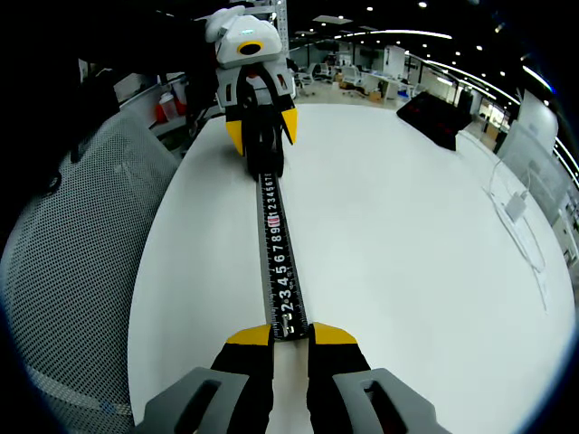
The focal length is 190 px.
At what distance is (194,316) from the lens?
13.2 cm

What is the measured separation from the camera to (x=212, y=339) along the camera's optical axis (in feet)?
0.40

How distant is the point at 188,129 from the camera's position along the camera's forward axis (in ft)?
3.08

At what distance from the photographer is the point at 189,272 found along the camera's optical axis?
0.16 meters

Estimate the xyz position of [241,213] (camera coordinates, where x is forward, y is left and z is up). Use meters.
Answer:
(0.202, 0.055, 0.017)

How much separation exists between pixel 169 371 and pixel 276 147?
257 millimetres

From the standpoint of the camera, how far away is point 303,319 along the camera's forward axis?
11.9cm

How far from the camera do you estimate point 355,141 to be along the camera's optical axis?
0.31m

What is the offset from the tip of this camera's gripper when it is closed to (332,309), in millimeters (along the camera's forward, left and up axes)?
(12, -28, -1)

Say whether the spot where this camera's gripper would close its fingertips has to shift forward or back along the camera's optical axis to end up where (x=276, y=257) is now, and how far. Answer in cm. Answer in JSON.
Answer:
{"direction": "forward", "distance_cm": 3.1}

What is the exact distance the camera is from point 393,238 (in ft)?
0.58

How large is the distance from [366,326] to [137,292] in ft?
0.71

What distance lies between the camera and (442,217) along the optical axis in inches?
7.61

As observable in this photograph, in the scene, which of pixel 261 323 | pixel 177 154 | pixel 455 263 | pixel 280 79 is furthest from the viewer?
pixel 177 154

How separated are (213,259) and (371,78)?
4262 mm

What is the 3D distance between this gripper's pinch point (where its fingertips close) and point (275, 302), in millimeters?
19

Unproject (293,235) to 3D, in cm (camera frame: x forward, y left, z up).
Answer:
(18.2, -0.2, -0.6)

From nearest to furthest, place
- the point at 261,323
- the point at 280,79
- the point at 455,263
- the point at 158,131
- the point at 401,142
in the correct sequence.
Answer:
the point at 261,323 → the point at 455,263 → the point at 280,79 → the point at 401,142 → the point at 158,131

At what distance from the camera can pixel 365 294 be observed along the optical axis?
14.3cm

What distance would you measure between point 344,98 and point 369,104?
475 millimetres

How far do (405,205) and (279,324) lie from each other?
0.20m

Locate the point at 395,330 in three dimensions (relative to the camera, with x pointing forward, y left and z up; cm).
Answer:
(12.1, -8.3, -8.1)

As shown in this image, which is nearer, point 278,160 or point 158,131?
point 278,160

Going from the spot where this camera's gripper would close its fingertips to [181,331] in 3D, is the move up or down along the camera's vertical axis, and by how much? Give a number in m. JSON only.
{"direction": "down", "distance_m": 0.023}

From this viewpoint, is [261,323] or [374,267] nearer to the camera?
[261,323]

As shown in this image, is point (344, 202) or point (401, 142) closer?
point (344, 202)
